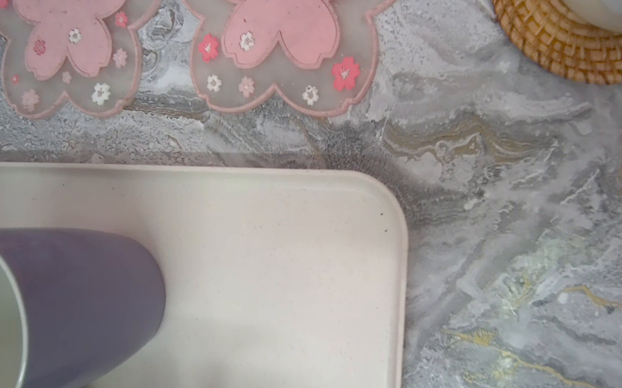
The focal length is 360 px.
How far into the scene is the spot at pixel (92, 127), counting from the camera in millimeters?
269 millimetres
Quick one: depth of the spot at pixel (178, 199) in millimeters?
239 millimetres
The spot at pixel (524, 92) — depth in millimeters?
178 millimetres
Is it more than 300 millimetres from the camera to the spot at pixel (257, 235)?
no
